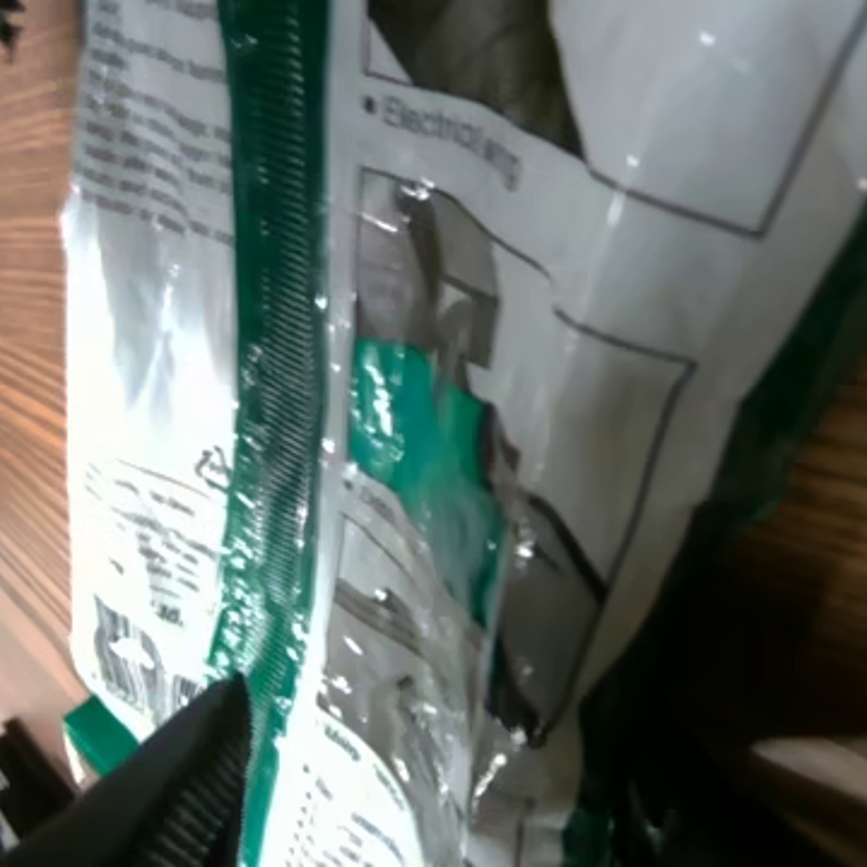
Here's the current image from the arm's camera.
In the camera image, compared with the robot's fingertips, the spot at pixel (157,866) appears lower.
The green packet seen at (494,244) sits 6cm from the gripper's fingertips.
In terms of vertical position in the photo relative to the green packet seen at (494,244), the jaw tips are further down.
